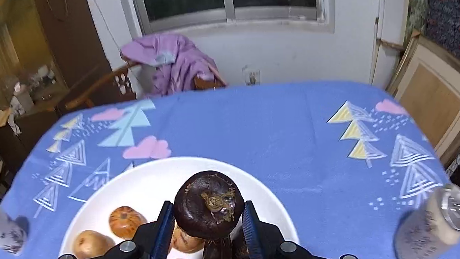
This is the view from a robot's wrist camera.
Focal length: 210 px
From the camera, how far is the plate at column 143, row 187? Use a full sentence.
From the viewpoint of this photo, the plate at column 143, row 187 is 0.256 m away.
Any idea how wide the dark purple-brown fruit at column 208, row 206 is? Use a full sentence.
The physical width of the dark purple-brown fruit at column 208, row 206 comes out to 0.037 m.
What's the range from the camera to the dark purple-brown fruit at column 208, row 206? Use a full sentence.
The dark purple-brown fruit at column 208, row 206 has a depth from the camera of 0.114 m.
Please compute the straight-line distance between the plate at column 143, row 187 and the dark purple-brown fruit at column 208, row 206. Use a full sentence.
The straight-line distance between the plate at column 143, row 187 and the dark purple-brown fruit at column 208, row 206 is 0.164 m.
